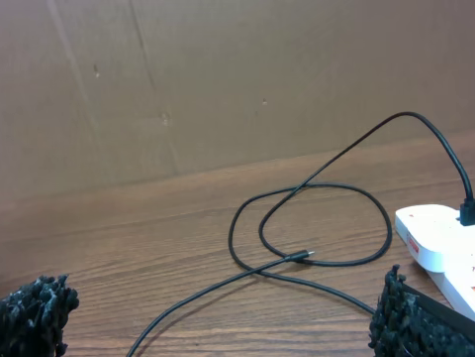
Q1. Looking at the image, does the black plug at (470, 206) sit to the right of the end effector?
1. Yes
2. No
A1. 1

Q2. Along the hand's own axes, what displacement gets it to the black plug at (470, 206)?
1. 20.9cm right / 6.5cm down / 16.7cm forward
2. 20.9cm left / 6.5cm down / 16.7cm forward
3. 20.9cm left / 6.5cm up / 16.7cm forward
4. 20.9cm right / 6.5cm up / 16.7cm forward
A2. 1

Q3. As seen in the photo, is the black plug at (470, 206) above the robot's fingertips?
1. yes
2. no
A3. 1

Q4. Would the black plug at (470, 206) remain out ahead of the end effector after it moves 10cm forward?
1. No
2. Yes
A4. 2

